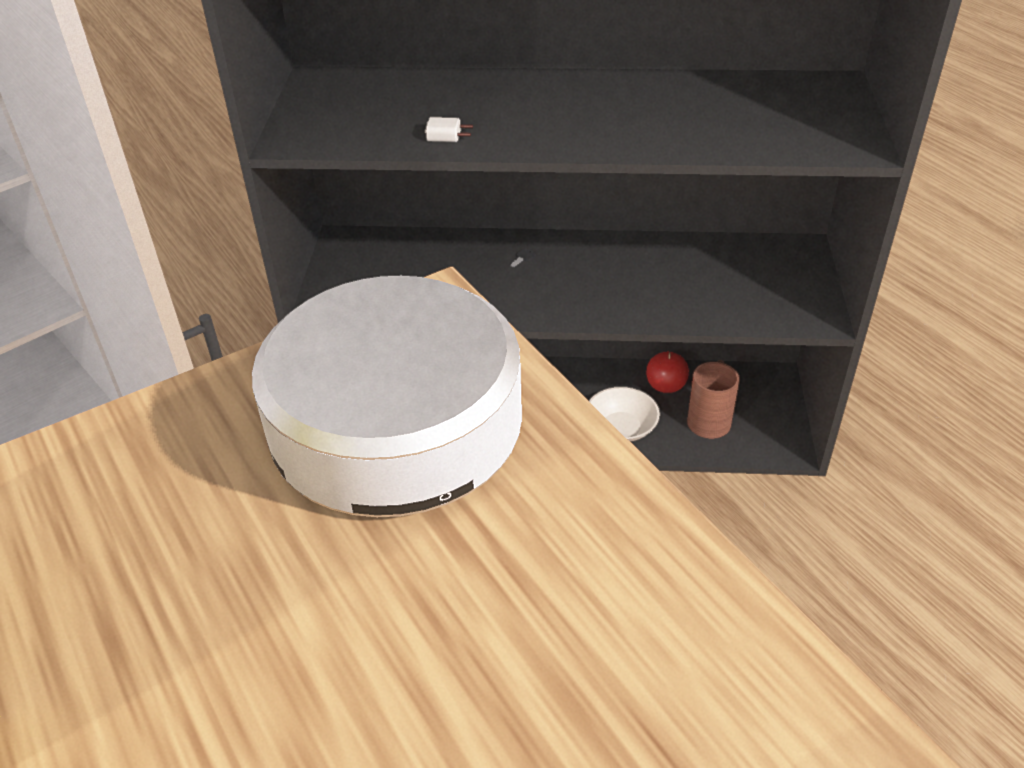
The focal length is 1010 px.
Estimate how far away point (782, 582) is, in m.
1.34
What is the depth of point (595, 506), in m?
0.32
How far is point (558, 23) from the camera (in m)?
1.27
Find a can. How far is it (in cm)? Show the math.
Position in the image: (389, 395)
Edge pixels: (255, 399), (520, 393)
Size in the image = sqrt((520 - 255)^2 + (399 - 393)^2) = 265 px
Physical size: about 8.1 cm
Depth = focal length * physical size / size in the image = 1010 * 8.1 / 265 = 30.9 cm
